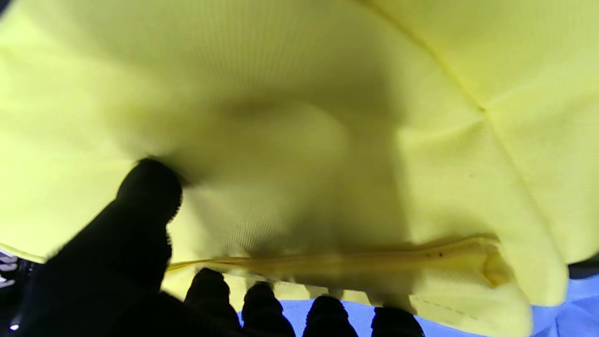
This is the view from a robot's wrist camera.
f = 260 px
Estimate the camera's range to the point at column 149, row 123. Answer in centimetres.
9.9cm
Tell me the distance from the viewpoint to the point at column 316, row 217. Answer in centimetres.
10.8cm
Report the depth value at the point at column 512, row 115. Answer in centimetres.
8.4cm
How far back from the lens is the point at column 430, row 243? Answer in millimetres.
105mm
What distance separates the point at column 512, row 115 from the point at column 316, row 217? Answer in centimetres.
7.7cm
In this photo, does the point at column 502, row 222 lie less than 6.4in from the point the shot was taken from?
yes
